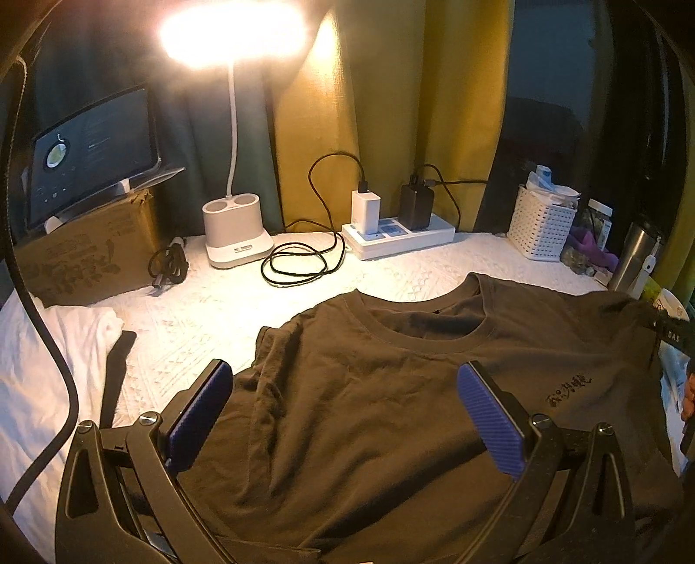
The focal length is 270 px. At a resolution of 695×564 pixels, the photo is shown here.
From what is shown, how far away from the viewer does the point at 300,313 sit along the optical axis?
0.283 metres

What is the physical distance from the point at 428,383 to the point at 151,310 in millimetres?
330

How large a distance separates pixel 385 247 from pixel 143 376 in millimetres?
354

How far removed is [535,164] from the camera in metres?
0.346

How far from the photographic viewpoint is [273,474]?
0.492 feet

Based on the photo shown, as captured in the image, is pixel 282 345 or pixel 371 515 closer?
pixel 371 515

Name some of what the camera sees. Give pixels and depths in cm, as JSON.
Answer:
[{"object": "lit desk lamp", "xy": [234, 229], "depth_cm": 37.1}, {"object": "dark brown T-shirt", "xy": [390, 390], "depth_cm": 21.8}, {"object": "white textured table cover", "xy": [208, 317], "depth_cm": 27.9}]

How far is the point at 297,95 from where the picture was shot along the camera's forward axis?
11.09 inches

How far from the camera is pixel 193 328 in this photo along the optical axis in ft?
0.860

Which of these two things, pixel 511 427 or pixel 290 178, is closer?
pixel 511 427

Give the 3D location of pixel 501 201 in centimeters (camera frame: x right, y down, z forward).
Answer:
(29.7, -16.3, 42.5)

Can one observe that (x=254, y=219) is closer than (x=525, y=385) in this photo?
No

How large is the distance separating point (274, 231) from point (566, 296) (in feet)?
1.575

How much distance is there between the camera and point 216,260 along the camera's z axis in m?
0.347

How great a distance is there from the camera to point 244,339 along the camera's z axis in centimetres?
25.9

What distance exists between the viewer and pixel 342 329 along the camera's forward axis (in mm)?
269

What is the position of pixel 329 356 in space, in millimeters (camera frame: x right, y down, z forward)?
(-14, 64, 242)

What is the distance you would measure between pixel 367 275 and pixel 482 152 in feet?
0.898
